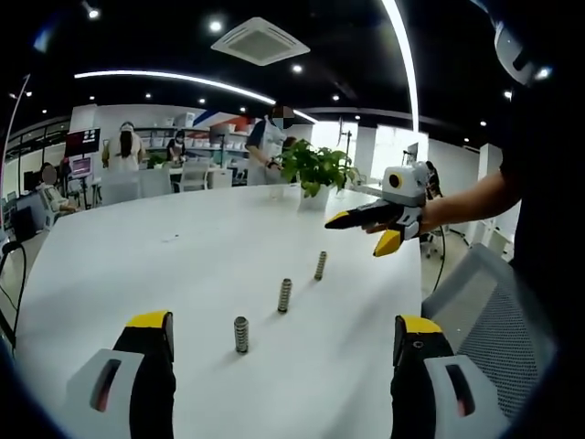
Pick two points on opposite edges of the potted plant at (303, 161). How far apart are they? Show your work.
Actual span ≈ 28.4 cm
Edges: (289, 147), (330, 188)
Span in pixels = √((330 - 289)² + (188 - 147)²) = 58 px
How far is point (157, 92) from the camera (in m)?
3.20
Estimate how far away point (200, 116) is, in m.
4.35
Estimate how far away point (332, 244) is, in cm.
53.8
